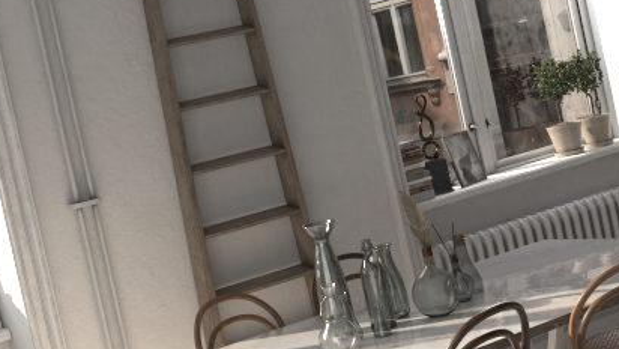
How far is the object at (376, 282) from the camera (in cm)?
443.9
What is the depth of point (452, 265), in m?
4.548
